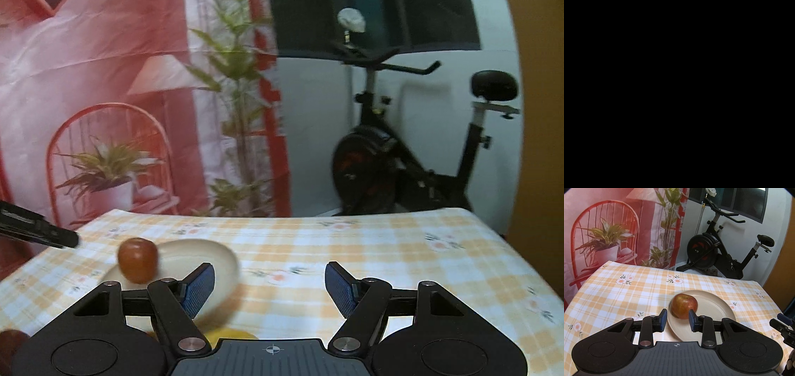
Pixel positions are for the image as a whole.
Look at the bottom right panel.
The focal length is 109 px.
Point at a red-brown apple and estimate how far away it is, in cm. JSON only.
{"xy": [684, 305], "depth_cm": 24.4}
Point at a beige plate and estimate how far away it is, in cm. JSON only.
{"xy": [715, 308], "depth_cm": 32.1}
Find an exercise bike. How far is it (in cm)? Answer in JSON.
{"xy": [720, 251], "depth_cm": 124.8}
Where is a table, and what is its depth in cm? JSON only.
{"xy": [622, 295], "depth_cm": 30.7}
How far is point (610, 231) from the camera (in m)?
0.41
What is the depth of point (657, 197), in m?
0.52
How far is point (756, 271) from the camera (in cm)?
115.9
